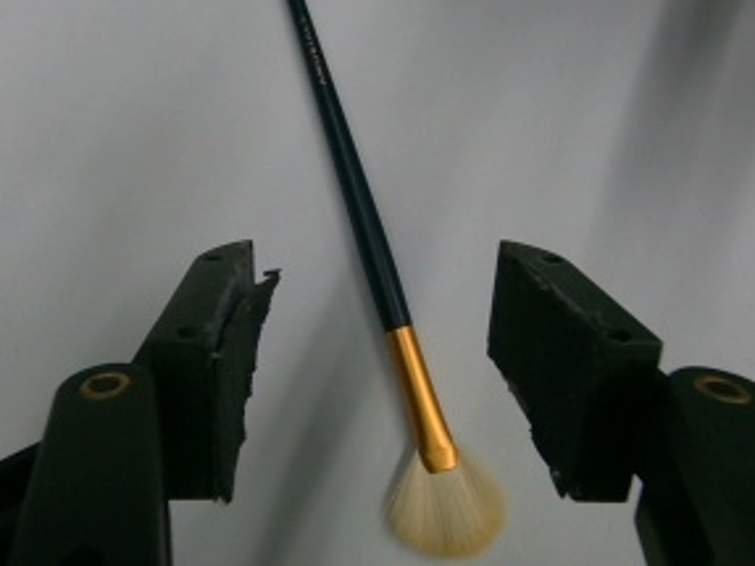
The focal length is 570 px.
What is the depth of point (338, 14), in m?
0.173
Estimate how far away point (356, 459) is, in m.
0.138
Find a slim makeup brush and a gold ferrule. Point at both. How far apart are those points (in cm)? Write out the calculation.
Slim makeup brush: pixel (448, 498), depth ≈ 13.4 cm
Gold ferrule: pixel (435, 448), depth ≈ 13.6 cm
Gap in the image plane ≈ 1.1 cm
Depth gap = 13.6 − 13.4 = 0.2 cm
Distance = √(gap in the image plane² + depth gap²) = √(1.1² + 0.2²) = 1.1 cm
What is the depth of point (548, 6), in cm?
18.1
